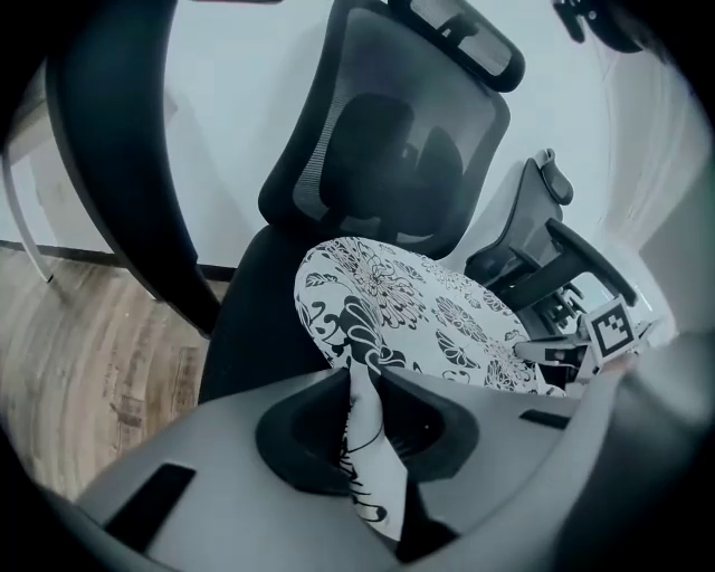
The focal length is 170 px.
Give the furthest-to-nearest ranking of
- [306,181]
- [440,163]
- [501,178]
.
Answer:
[501,178]
[440,163]
[306,181]

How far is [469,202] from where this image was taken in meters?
0.36

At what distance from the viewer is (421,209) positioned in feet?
1.14

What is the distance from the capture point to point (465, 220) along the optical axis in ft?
1.27

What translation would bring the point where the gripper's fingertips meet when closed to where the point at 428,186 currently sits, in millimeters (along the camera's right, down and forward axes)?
(140, -268, 209)

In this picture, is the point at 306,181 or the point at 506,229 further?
the point at 506,229

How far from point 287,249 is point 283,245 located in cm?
1.3

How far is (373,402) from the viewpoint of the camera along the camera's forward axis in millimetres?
85

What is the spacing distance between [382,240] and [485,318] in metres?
0.26

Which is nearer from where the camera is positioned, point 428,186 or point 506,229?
point 428,186

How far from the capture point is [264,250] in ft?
0.73

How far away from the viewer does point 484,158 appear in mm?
311

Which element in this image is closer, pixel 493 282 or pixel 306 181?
pixel 306 181

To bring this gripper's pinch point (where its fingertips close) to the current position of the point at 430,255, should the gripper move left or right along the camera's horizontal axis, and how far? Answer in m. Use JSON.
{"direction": "right", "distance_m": 0.187}

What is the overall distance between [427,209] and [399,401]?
15.24 inches

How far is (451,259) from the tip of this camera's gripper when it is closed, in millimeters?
865

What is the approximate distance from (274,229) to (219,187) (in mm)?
304

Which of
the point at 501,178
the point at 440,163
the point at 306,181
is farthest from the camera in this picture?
the point at 501,178

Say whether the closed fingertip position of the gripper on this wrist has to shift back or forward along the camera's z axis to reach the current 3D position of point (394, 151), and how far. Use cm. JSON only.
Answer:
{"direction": "forward", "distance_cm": 15.1}

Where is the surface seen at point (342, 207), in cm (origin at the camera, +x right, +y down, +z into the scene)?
(-3.3, -14.7, 30.1)

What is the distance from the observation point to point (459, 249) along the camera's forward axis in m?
0.77

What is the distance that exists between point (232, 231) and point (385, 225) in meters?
0.47

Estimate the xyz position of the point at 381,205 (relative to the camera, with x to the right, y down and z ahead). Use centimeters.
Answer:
(4.4, -16.3, 32.1)

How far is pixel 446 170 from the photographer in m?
0.31

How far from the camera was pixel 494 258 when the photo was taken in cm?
65.6

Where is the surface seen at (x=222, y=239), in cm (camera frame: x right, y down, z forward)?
(-45.2, -15.1, 45.9)

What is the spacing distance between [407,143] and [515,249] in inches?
19.70
